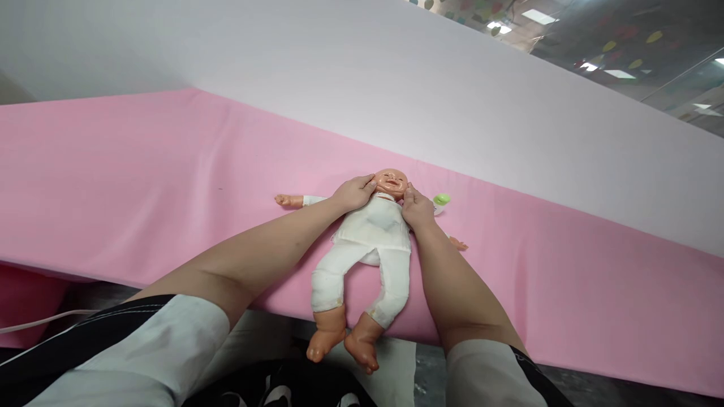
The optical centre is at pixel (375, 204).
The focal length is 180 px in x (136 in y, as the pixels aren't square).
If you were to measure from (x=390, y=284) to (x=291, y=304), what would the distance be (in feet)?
0.540

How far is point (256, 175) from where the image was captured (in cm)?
45.6

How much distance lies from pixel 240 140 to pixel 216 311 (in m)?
0.601

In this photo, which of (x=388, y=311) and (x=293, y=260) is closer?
(x=388, y=311)

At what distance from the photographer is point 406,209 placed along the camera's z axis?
40.5 centimetres

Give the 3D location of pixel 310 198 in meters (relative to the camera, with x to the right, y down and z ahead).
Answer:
(-0.150, -0.018, 0.406)

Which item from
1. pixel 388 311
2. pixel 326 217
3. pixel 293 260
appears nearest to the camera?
pixel 388 311

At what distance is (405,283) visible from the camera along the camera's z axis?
29.7 centimetres

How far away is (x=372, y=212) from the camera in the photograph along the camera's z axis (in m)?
0.386

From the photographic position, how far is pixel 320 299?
25.5cm

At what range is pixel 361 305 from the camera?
0.300 meters

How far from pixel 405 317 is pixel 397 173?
39.8 cm

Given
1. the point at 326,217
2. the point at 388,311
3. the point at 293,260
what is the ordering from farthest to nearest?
the point at 326,217 > the point at 293,260 > the point at 388,311

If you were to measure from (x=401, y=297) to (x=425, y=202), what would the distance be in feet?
0.810

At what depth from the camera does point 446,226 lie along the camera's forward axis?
1.843ft

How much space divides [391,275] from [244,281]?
0.210 m

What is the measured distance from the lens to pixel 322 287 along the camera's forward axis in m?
0.263

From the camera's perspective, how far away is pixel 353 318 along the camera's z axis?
0.284 metres

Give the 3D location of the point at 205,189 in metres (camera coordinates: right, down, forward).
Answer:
(-0.377, -0.044, 0.390)

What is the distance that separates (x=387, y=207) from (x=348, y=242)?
0.439 feet

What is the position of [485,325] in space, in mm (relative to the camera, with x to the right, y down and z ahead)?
(160, 233, 256)
